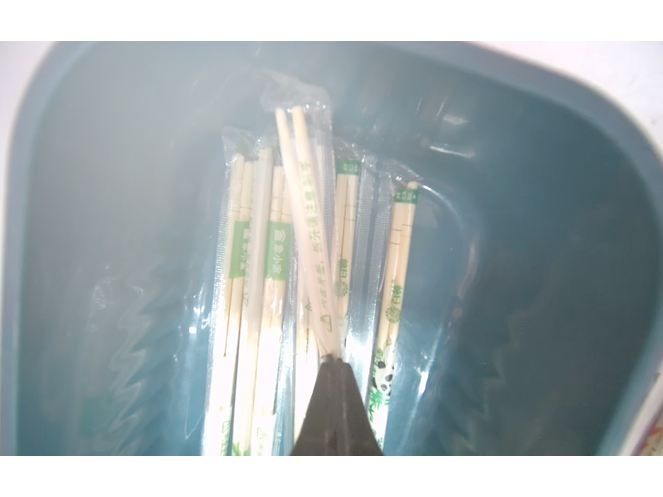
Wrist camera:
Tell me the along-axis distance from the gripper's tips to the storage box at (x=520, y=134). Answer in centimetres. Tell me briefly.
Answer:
0.7 cm forward.
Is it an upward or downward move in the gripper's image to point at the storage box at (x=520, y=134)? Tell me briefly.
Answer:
Move the hand up.
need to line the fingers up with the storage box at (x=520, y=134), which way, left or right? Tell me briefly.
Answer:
I'd say right.
